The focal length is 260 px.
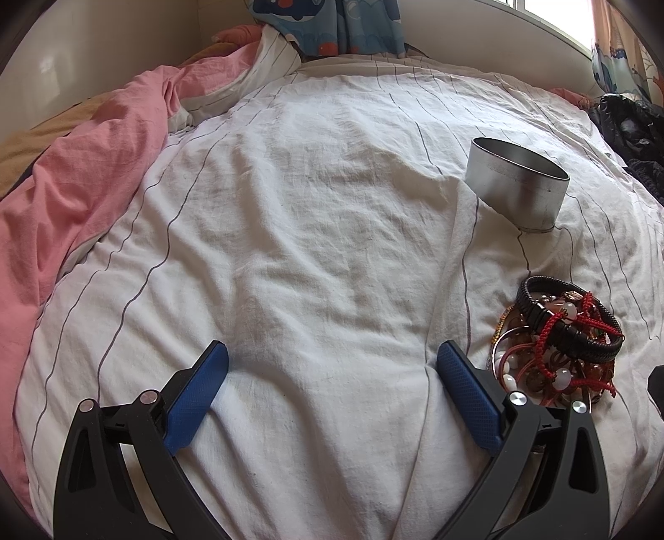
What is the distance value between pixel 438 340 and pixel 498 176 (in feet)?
0.441

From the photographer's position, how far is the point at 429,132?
0.910ft

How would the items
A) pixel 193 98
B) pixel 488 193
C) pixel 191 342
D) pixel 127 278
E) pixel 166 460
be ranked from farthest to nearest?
pixel 193 98 > pixel 488 193 > pixel 127 278 > pixel 191 342 > pixel 166 460

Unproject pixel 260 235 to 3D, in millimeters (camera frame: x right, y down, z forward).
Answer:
(-43, -21, 151)

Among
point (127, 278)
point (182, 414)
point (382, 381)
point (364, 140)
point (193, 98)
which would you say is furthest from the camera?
point (193, 98)

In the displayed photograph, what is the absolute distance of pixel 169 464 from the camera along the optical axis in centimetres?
4.0

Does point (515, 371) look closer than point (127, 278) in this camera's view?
Yes

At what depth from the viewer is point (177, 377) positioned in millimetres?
75

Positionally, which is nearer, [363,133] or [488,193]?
[488,193]

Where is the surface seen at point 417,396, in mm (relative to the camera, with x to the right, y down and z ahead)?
(30, 44, 79)

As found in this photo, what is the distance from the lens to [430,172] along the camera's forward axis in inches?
6.52

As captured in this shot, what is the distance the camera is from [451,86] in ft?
1.690

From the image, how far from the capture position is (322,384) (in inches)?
3.37

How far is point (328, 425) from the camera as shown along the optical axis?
73 millimetres

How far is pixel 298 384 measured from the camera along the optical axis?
8.7 centimetres

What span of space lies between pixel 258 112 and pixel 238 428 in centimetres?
44.6

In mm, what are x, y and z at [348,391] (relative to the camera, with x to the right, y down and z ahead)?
(6, 42, 84)

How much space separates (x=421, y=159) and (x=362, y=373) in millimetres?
221

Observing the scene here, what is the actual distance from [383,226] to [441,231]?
37 mm

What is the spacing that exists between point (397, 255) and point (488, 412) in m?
0.095

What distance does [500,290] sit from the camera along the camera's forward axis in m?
0.125

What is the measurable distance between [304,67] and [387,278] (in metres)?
0.788

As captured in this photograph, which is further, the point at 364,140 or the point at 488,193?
the point at 364,140
